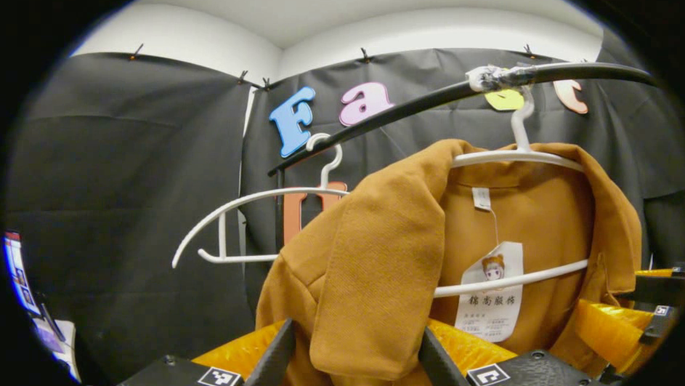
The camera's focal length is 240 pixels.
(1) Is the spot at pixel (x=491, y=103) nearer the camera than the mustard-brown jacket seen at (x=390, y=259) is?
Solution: nope
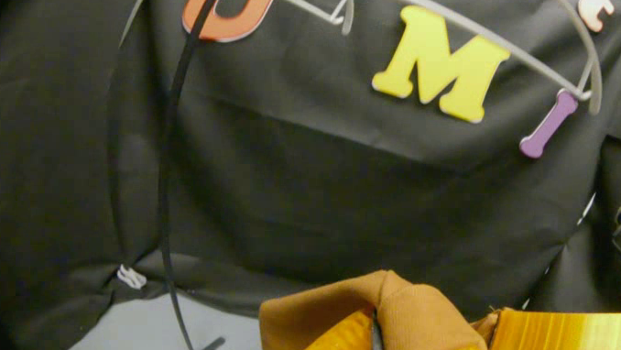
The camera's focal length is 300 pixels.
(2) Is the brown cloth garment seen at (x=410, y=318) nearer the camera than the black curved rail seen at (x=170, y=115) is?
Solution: yep
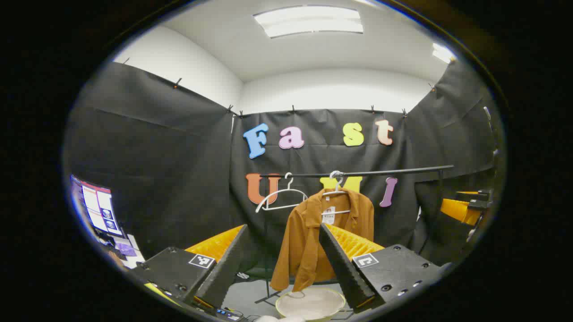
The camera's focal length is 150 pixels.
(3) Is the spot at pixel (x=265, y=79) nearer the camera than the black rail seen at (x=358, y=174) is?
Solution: nope
